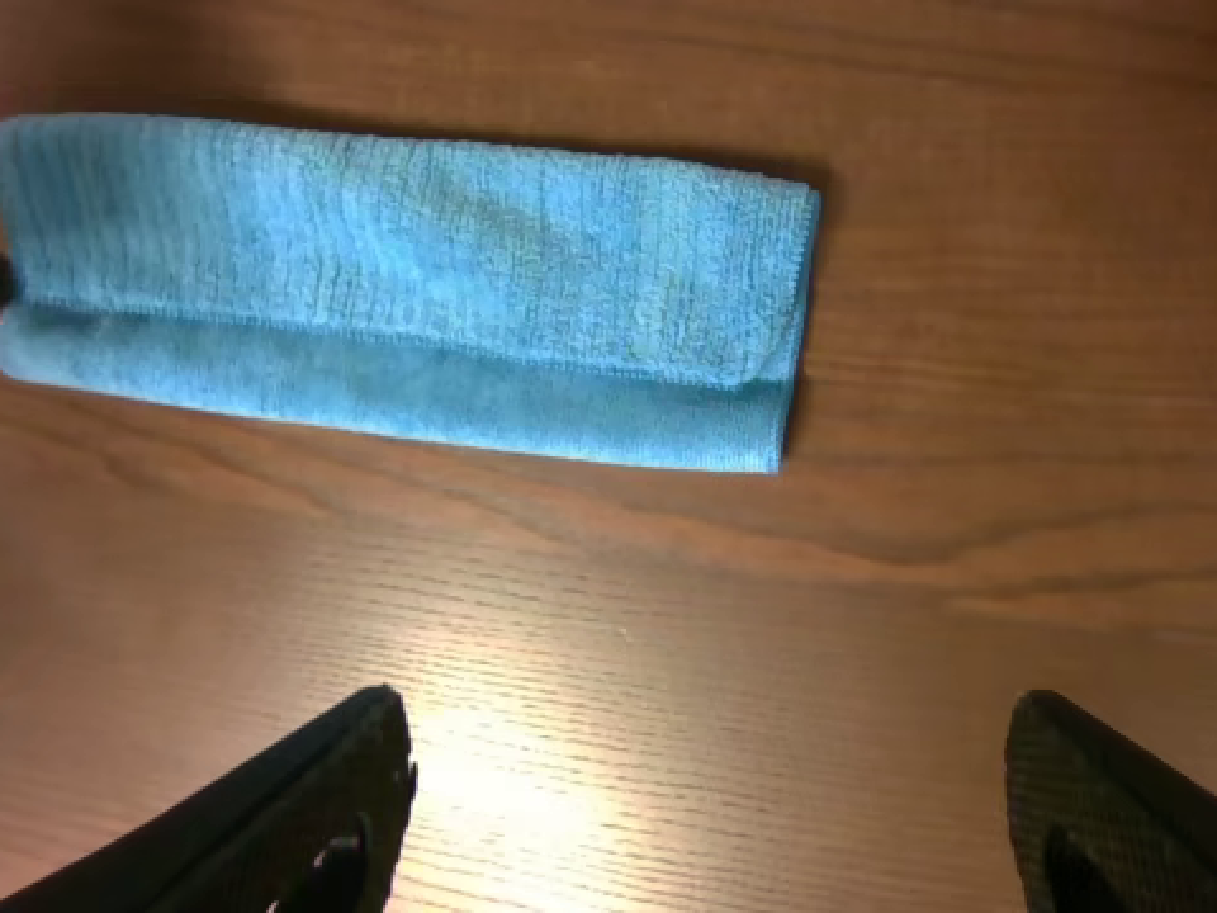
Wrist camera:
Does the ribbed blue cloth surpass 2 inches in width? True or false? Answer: true
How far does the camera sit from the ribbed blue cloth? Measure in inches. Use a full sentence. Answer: The ribbed blue cloth sits 12.1 inches from the camera.
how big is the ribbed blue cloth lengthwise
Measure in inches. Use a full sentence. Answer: Based on the photo, the length of the ribbed blue cloth is estimated at 12.2 inches.
